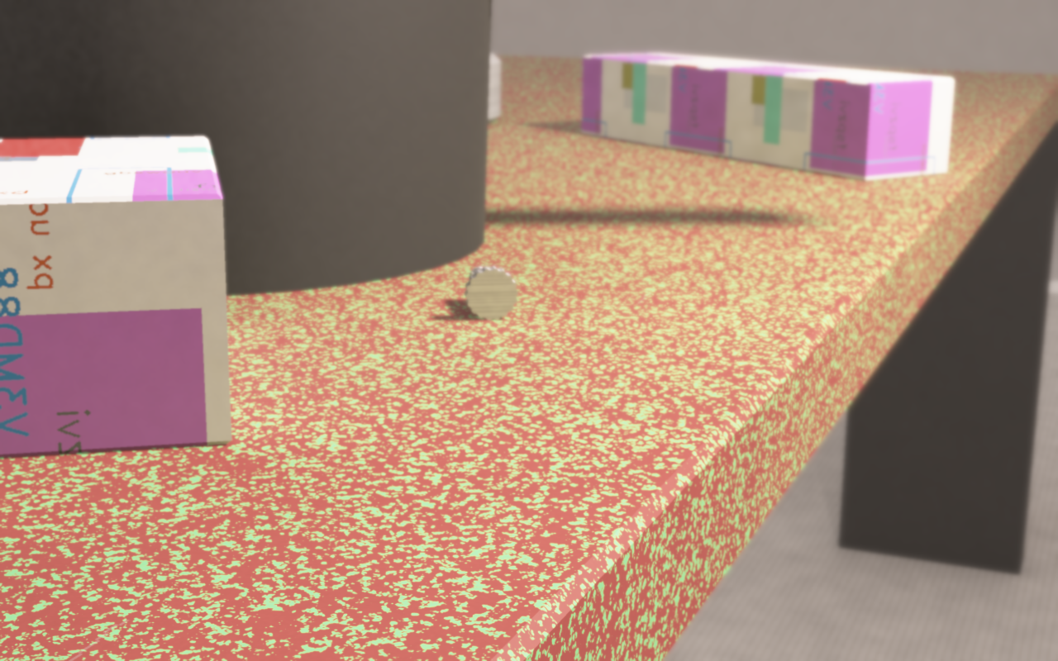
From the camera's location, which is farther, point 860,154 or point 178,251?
point 860,154

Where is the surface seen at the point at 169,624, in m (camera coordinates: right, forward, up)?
(-0.044, 0.183, -0.036)

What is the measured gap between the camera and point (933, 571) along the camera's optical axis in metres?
2.450

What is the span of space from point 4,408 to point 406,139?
16.1cm

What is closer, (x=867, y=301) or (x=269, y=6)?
(x=269, y=6)

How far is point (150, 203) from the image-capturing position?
23.9 centimetres

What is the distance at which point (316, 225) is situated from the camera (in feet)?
1.209

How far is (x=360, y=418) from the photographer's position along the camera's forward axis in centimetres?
26.7

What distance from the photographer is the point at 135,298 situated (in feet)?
0.795

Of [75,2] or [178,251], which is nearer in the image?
[178,251]

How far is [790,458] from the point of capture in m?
0.316

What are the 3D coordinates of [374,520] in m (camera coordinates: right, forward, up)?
(-0.022, 0.218, -0.028)

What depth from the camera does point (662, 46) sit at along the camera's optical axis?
399.1 centimetres

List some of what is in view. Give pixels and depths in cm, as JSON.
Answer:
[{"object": "box", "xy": [773, 113], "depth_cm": 60.9}]

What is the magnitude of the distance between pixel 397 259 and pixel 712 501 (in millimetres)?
152

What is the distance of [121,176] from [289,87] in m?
0.102

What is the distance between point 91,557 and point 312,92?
0.179m

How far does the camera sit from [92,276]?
0.240 metres
